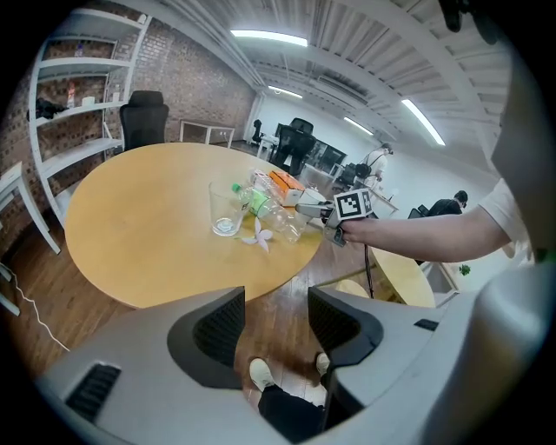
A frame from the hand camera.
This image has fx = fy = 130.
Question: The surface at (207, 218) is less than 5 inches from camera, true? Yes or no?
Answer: No.

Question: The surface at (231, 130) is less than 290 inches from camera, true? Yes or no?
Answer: Yes.

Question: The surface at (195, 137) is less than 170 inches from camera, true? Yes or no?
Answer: Yes.

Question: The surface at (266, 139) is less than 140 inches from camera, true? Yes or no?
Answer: Yes.

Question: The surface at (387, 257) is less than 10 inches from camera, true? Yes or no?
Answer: No.

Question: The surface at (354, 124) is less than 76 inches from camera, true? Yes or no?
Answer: No.

